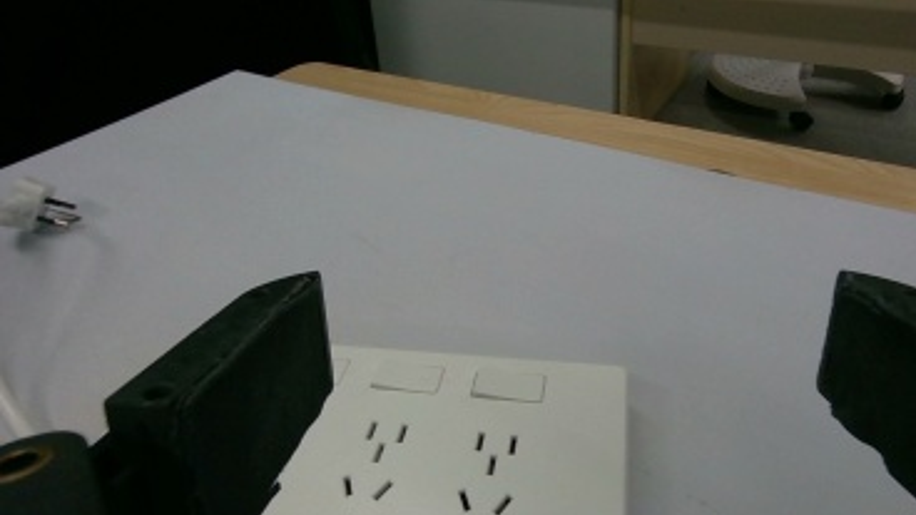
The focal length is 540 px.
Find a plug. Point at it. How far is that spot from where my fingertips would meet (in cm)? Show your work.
Where the fingertips would meet: at (569, 297), depth ≈ 11.2 cm
Plug: at (31, 212), depth ≈ 36.6 cm
Ahead = object depth - fingertip depth = 36.6 - 11.2 = 25.4 cm
Right of the fingertips ≈ -34.6 cm
Down from the fingertips ≈ -3.9 cm
Straight-line distance = √(ahead² + right² + down²) = √(25.4² + (-34.6)² + (-3.9)²) = 43.1 cm
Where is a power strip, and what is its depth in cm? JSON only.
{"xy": [459, 459], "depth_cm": 19.9}
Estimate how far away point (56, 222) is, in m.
0.380
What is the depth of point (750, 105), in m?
1.717
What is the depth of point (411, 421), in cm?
21.3
